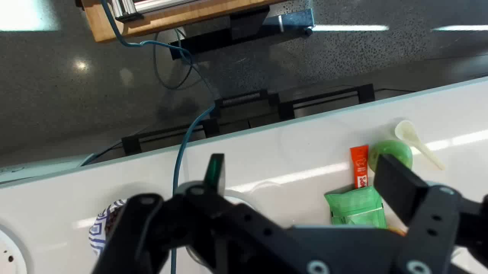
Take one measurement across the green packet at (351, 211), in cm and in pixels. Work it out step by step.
Physical span ≈ 9.5 cm
Opposite edges: (331, 215), (382, 206)
Apparent span = sqrt((382 - 331)^2 + (215 - 206)^2) = 52 px
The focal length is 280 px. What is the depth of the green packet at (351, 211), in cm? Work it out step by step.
Distance = focal length * physical span / apparent span = 280 * 9.5 / 52 = 51.2 cm
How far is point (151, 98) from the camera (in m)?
1.315
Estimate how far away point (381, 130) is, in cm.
52.6
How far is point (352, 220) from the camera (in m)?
0.529
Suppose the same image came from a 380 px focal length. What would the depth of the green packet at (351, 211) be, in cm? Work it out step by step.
Distance = focal length * physical span / apparent span = 380 * 9.5 / 52 = 69.4 cm
